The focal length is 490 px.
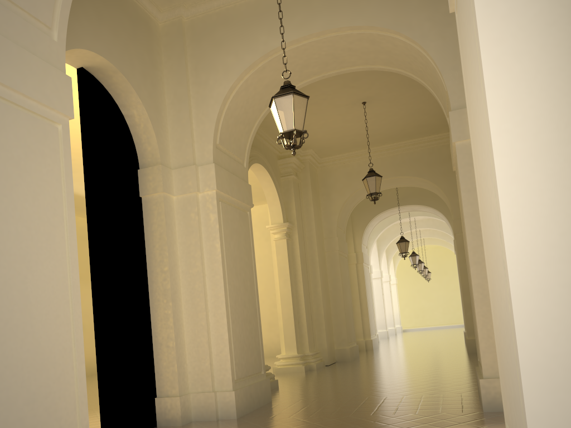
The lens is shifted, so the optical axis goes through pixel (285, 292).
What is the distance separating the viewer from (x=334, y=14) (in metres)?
7.16

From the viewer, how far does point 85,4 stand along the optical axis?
248 inches

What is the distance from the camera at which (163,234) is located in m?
7.54

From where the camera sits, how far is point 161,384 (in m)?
7.47

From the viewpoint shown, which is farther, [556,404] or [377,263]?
[377,263]

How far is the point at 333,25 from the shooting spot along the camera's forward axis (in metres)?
7.16

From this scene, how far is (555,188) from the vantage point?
2116mm

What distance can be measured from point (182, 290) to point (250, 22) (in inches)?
170

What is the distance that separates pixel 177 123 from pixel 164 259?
7.38ft

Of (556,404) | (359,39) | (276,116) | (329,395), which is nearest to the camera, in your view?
(556,404)

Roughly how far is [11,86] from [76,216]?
17.7 meters

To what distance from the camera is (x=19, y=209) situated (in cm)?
411

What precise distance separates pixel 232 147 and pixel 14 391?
18.9 feet

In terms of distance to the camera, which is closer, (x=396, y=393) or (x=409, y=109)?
(x=396, y=393)

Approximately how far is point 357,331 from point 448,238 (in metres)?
14.5

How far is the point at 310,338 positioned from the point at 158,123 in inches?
328

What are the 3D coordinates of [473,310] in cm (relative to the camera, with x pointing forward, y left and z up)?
(699, -269, -26)

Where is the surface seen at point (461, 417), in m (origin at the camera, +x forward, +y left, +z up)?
(6.12, -2.21, -1.57)

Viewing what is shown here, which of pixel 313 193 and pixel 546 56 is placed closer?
pixel 546 56

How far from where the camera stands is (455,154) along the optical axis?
6.82m

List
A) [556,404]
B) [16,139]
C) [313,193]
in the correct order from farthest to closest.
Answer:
1. [313,193]
2. [16,139]
3. [556,404]

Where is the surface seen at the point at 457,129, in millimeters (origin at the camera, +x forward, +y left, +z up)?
(6512, -2294, 2173)

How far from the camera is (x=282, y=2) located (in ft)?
24.4
